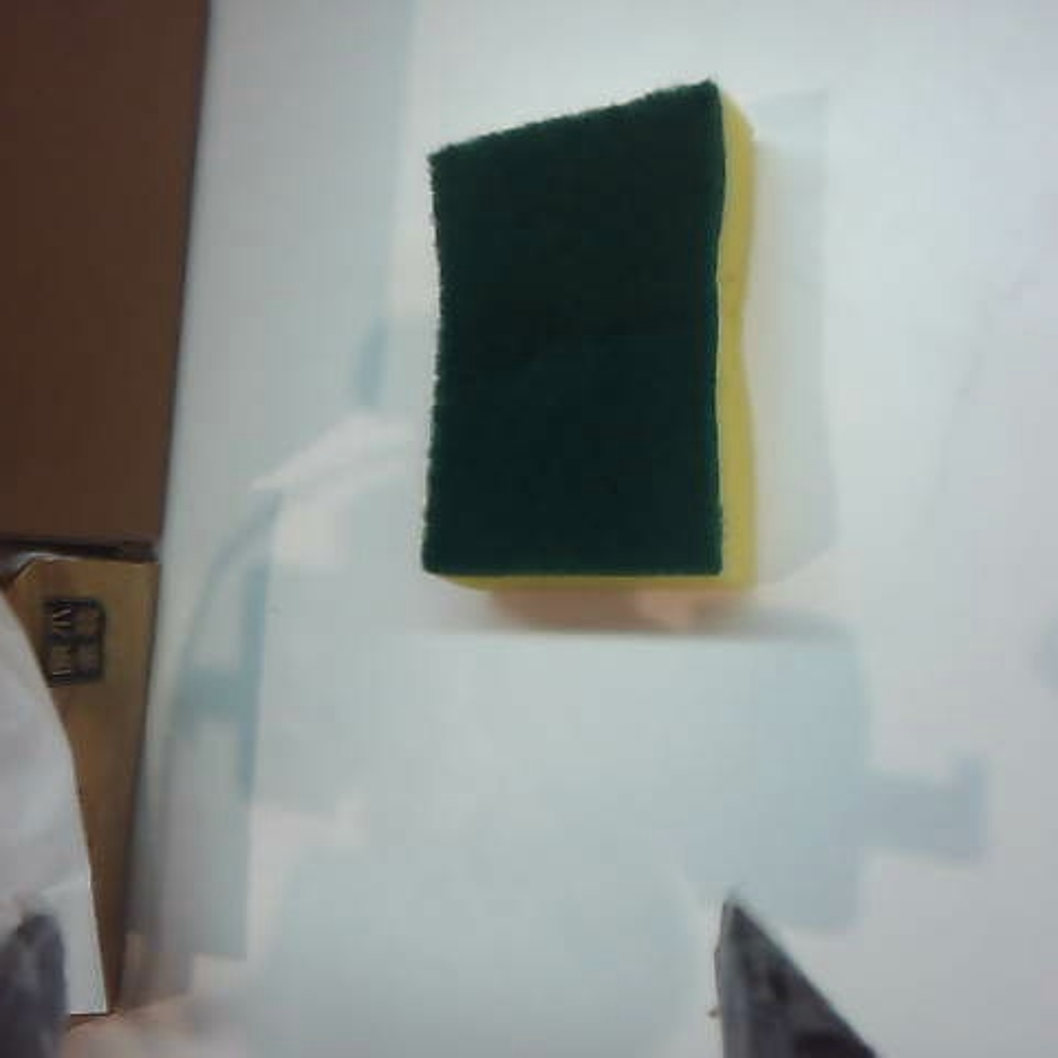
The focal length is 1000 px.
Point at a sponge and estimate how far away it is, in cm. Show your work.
Pixel: (589, 329)
Endpoints: (588, 111), (588, 585)
Size in the image = 585 - 111 = 474 px
Real size ≈ 10.4 cm
Distance from the camera = focal length · real size / size in the image = 1000 · 10.4 / 474 = 21.9 cm
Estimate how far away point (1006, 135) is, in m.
0.21
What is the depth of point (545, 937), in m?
0.24
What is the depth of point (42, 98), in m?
0.27
